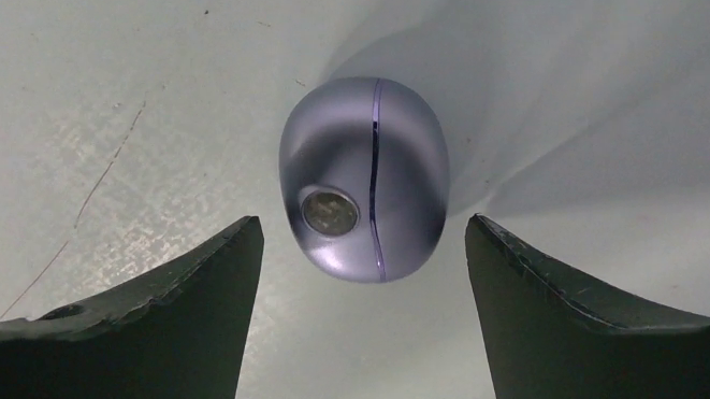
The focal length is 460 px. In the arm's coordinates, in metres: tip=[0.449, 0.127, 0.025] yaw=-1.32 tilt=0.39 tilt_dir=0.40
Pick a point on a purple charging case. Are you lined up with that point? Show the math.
Purple charging case: at (363, 193)
Spot straight below the gripper: (363, 224)
Error right in the picture ~ 0.001 m
Error up in the picture ~ 0.024 m
Picture right, in the arm's axes = (cos(yaw), sin(yaw)) = (cos(-1.32), sin(-1.32)) = (0.248, -0.969)
Picture up, in the arm's axes = (-sin(yaw), cos(yaw)) = (0.969, 0.248)
Move = error right * picture right + error up * picture up = 0.001 * (0.248, -0.969) + 0.024 * (0.969, 0.248) = (0.024, 0.005) m
Goal = tip + move = (0.449, 0.127) + (0.024, 0.005) = (0.473, 0.132) m
Length of the move = sqrt(0.024**2 + 0.005**2) = 0.025 m
Lined up (within 0.02 m)? 0.025 >= 0.02, so no
